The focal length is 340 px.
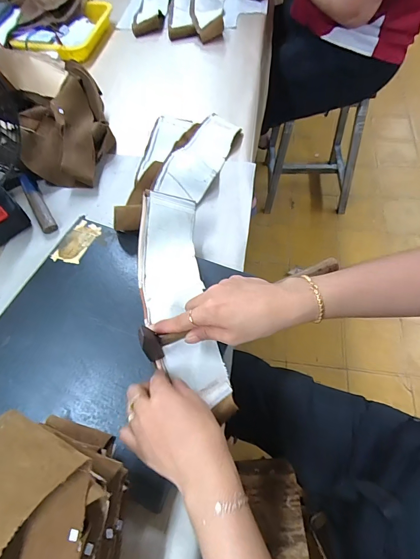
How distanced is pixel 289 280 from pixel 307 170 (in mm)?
1247

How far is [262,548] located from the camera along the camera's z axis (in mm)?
257

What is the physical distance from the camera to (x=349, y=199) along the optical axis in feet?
4.80

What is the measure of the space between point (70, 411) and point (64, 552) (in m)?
0.15

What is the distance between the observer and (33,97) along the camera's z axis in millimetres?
668

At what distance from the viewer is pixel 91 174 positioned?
592 mm

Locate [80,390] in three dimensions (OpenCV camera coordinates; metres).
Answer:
(-0.156, 0.133, 0.405)

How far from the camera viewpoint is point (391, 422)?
0.54 meters

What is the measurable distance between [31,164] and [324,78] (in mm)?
839

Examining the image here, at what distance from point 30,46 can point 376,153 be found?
1.47 m

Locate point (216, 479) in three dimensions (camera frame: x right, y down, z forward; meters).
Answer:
(0.005, 0.164, 0.277)

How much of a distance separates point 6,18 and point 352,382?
1.51 m

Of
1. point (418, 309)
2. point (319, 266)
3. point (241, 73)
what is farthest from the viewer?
point (241, 73)

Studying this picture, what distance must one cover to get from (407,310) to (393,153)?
156.0cm

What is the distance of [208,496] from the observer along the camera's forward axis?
10.77 inches

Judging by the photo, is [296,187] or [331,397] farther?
[296,187]

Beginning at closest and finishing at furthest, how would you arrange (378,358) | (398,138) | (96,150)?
(96,150) → (378,358) → (398,138)

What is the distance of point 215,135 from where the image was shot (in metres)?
0.63

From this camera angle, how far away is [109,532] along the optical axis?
0.30 m

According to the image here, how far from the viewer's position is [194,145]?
0.62 meters

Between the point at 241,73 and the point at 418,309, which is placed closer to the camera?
the point at 418,309

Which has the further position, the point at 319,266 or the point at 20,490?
the point at 319,266

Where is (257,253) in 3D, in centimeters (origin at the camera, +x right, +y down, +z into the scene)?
(19.7, -10.8, 138.3)
